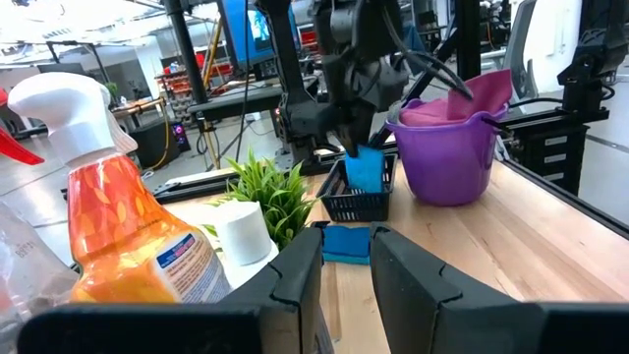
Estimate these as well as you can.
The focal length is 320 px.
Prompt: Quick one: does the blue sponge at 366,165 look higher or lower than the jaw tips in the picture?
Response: higher

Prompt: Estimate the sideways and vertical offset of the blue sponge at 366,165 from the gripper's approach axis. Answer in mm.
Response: 65 mm to the right and 93 mm down

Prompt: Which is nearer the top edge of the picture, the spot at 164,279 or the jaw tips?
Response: the jaw tips

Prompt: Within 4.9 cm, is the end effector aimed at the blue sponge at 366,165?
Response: no

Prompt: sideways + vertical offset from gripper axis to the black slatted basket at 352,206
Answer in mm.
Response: 40 mm to the right and 139 mm down

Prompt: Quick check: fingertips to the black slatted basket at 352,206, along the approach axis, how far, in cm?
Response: 33.0 cm

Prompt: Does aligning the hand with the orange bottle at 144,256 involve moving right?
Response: no

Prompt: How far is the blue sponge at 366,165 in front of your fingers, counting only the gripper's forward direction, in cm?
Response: 38.1 cm

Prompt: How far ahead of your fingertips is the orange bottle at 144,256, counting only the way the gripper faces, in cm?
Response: 5.9 cm

